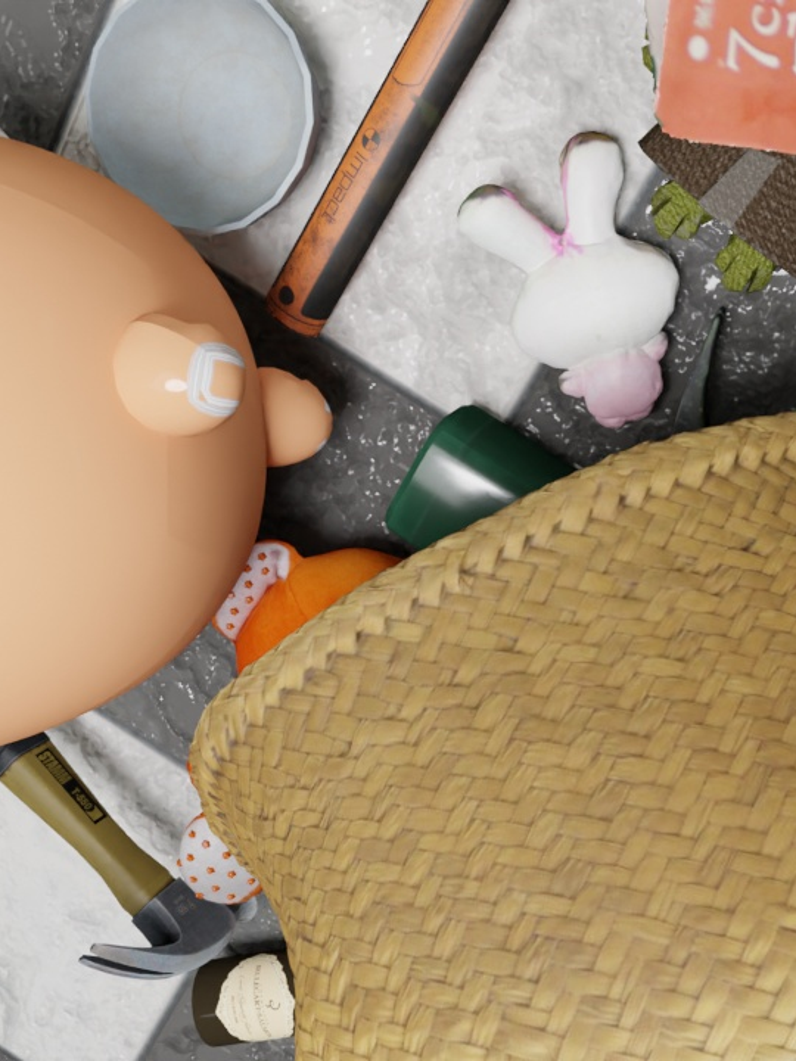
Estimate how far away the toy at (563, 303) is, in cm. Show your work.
Edges: (494, 184), (617, 428)
True span ≈ 11.7 cm
Apparent span = √((617 - 494)² + (428 - 184)²) = 273 px
Focal length ≈ 1350 px
Distance = focal length · true span / apparent span = 1350 · 11.7 / 273 = 57.9 cm
